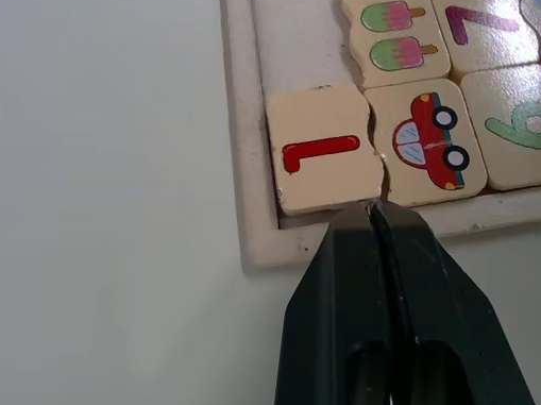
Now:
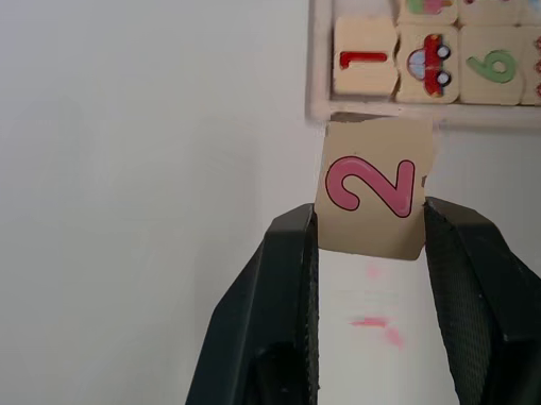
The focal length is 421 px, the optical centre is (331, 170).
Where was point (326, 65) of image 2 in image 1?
[265, 172]
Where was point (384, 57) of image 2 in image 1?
[355, 143]
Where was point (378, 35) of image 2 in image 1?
[339, 109]
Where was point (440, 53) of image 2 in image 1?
[441, 120]
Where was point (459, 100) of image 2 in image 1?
[491, 187]
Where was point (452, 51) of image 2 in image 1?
[458, 114]
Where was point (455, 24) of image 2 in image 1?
[451, 76]
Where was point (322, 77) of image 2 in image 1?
[261, 192]
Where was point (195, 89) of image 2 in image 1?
[45, 252]
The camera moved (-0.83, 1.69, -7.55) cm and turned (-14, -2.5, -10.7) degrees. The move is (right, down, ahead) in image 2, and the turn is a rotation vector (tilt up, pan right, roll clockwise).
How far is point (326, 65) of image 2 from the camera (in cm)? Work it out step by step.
Match in image 1: (265, 172)
Lens distortion: small
Corrected for the turn = (265, 172) rotated by (14, 2.5, 10.7) degrees = (292, 57)
Disparity in x = 292 - 326 = -34 px
Pixels from centre = 292 - 331 = -39 px
Depth = (focal length * move right - pixels from centre * move ahead) / disparity = (421 * (-0.83) - (-39) * (-7.55)) / (-34) = (-349.43 - 294.45) / (-34) = -643.88 / (-34) = 18.9 cm
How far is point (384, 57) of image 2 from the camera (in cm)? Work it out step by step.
Match in image 1: (355, 143)
Lens distortion: small
Corrected for the turn = (355, 143) rotated by (14, 2.5, 10.7) degrees = (390, 43)
Disparity in y = 43 - 57 = -14 px
Pixels from centre = 43 - 170 = -127 px
Depth = (focal length * move down - pixels from centre * move ahead) / disparity = (421 * 1.69 - (-127) * (-7.55)) / (-14) = (711.49 - 958.85) / (-14) = -247.36 / (-14) = 17.7 cm
